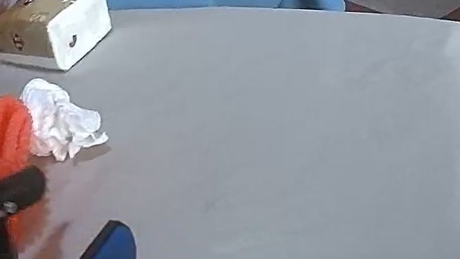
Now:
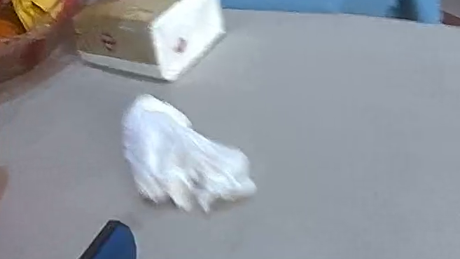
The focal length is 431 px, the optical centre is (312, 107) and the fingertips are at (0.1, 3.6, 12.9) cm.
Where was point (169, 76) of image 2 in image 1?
[64, 67]
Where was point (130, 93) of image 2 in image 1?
[34, 82]
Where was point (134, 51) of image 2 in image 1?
[37, 48]
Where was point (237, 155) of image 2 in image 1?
[96, 116]
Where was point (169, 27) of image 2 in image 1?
[63, 26]
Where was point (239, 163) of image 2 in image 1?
[96, 122]
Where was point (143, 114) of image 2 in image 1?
[31, 91]
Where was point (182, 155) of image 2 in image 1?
[55, 119]
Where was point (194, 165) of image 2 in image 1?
[64, 126]
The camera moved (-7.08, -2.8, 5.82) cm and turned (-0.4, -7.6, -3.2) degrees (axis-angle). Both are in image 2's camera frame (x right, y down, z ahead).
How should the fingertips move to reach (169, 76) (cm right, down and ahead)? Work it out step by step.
In image 1: (64, 67)
Lens distortion: too large to triangulate
Depth: about 33.5 cm
Right of the camera: about -11.6 cm
Down from the camera: about -2.5 cm
Offset = (right, down, depth) - fingertips = (-11.6, -2.5, 33.5) - (0.1, 3.6, 12.9) = (-11.7, -6.1, 20.6) cm
Between the fingers? no
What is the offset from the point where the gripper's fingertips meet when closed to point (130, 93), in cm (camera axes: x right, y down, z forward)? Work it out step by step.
In image 1: (34, 82)
Lens distortion: too large to triangulate
Depth: about 33.0 cm
Right of the camera: about -14.9 cm
Down from the camera: about -1.2 cm
Offset = (right, down, depth) - fingertips = (-14.9, -1.2, 33.0) - (0.1, 3.6, 12.9) = (-15.0, -4.8, 20.1) cm
Between the fingers? no
